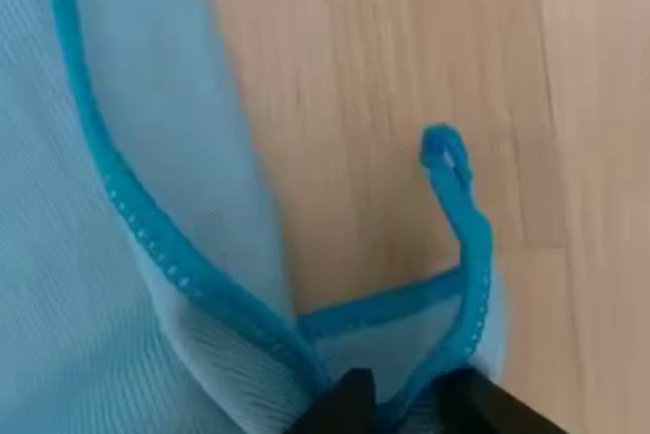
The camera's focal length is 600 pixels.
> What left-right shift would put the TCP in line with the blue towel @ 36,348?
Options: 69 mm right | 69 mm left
69 mm left
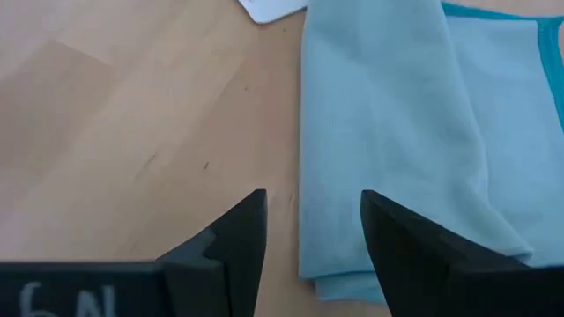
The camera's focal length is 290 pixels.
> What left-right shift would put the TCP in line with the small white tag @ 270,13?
17 mm left
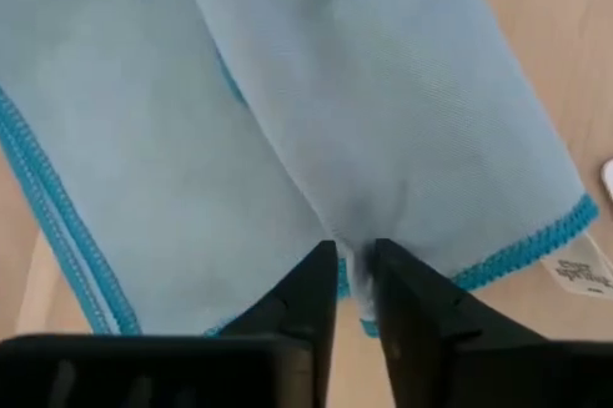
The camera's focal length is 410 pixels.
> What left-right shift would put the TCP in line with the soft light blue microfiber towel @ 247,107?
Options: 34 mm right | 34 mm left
34 mm left
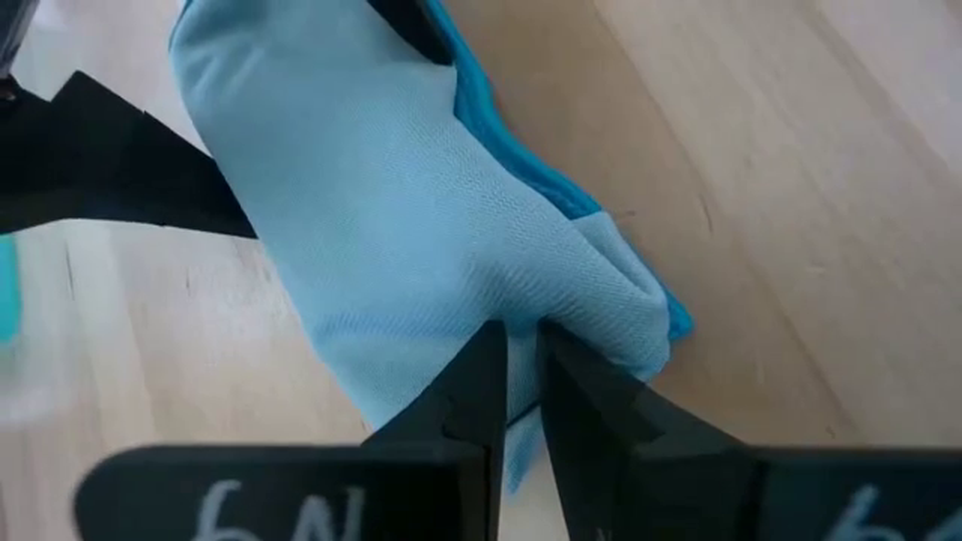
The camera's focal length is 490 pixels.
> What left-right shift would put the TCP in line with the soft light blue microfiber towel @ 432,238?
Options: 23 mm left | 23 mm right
23 mm left
